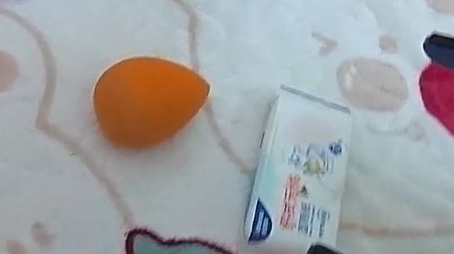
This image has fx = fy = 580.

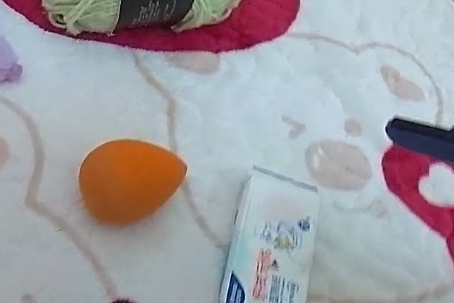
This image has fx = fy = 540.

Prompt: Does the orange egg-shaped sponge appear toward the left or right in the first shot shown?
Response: Left

